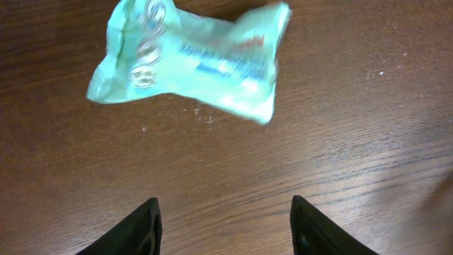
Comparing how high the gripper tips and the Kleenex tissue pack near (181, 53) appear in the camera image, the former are lower.
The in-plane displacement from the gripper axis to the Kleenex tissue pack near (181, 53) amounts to 1.0 in to the left and 2.1 in up.
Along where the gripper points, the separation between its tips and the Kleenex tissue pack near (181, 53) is 2.7 in.
